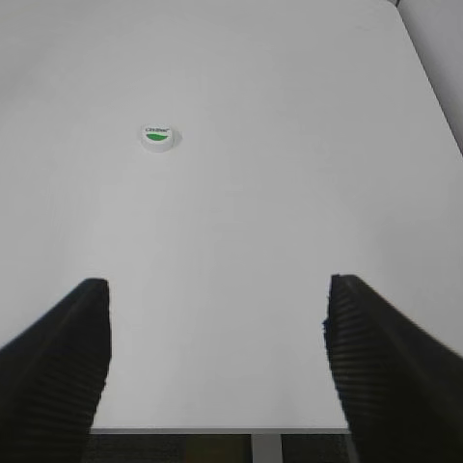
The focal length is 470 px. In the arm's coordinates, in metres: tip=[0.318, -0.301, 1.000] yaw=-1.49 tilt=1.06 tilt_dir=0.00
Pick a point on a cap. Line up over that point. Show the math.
Cap: at (159, 138)
Where the gripper would land: below the picture
Offset right in the picture ≈ -0.023 m
Offset up in the picture ≈ 0.286 m
Picture right, in the arm's axes = (cos(yaw), sin(yaw)) = (cos(-1.49), sin(-1.49)) = (0.081, -0.997)
Picture up, in the arm's axes = (-sin(yaw), cos(yaw)) = (0.997, 0.081)
Move = offset right · picture right + offset up · picture up = -0.023 · (0.081, -0.997) + 0.286 · (0.997, 0.081) = (0.283, 0.046) m
Target = tip + move = (0.318, -0.301) + (0.283, 0.046) = (0.601, -0.255) m
Distance to move = √(0.283² + 0.046²) = 0.287 m
Lined up to begin with (within 0.02 m)? 0.287 ≥ 0.02, so no
